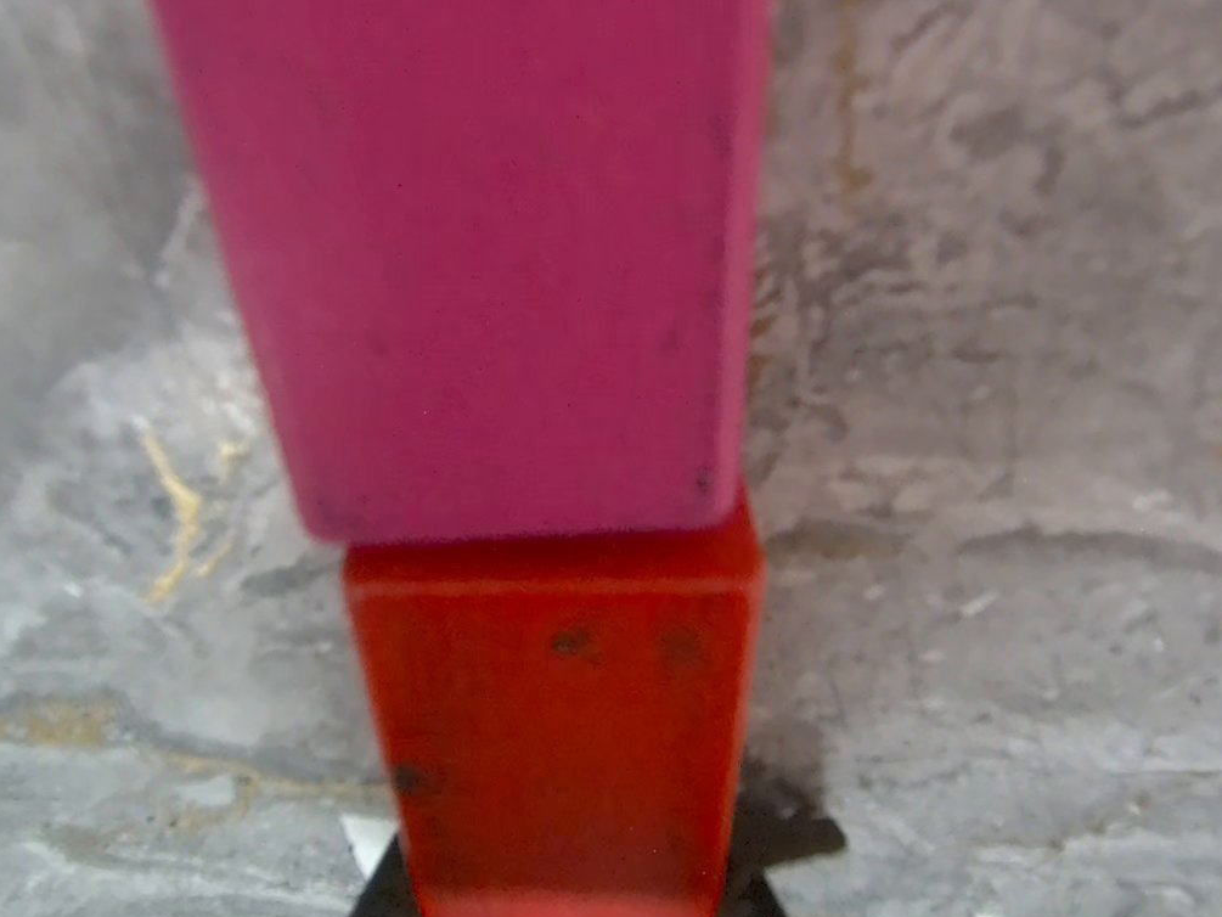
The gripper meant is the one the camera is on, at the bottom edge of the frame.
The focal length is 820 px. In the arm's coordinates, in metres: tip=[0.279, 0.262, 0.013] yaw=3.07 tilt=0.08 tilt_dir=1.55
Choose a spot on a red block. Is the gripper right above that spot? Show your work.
Red block: at (556, 657)
Spot straight below the gripper: (575, 874)
Offset right in the image: about -0.002 m
Offset up in the image: about 0.049 m
Image right, in the arm's axes = (cos(yaw), sin(yaw)) = (cos(3.07), sin(3.07)) = (-0.997, 0.072)
Image up, in the arm's axes = (-sin(yaw), cos(yaw)) = (-0.072, -0.997)
Move = offset right * image right + offset up * image up = -0.002 * (-0.997, 0.072) + 0.049 * (-0.072, -0.997) = (-0.002, -0.049) m
Goal = tip + move = (0.279, 0.262) + (-0.002, -0.049) = (0.277, 0.213) m
Distance to move = sqrt((-0.002)^2 + (-0.049)^2) = 0.049 m
Lined up (within 0.02 m)? 0.049 >= 0.02, so no
